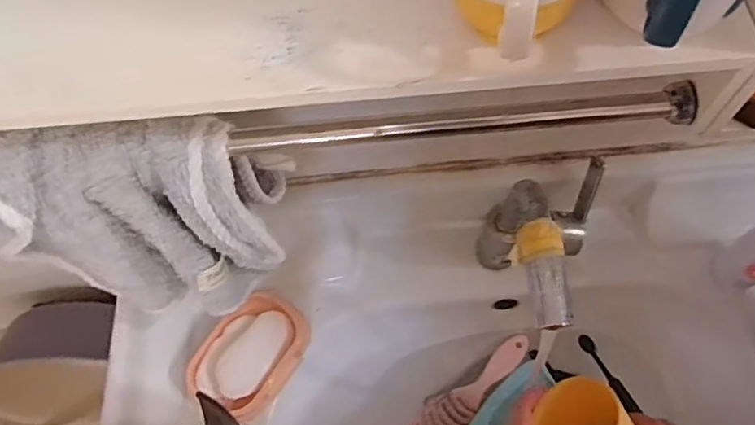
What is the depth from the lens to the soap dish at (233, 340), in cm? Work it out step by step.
Opposite edges: (286, 301), (217, 400)
True span across the line of sight ≈ 12.7 cm
Span in pixels = √((286 − 217)² + (400 − 301)²) = 121 px
Focal length ≈ 580 px
Distance from the camera = focal length × true span ÷ span in pixels = 580 × 12.7 ÷ 121 = 60.9 cm
